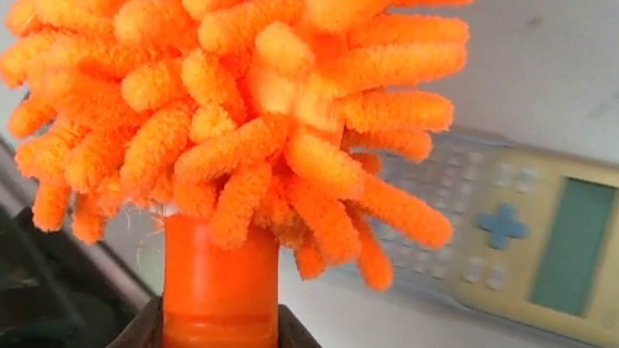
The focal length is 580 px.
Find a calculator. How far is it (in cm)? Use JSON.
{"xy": [548, 251], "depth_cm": 25.3}
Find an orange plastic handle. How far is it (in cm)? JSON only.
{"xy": [222, 291], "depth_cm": 11.0}
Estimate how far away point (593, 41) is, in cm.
27.8
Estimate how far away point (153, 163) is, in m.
0.099
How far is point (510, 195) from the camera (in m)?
0.263
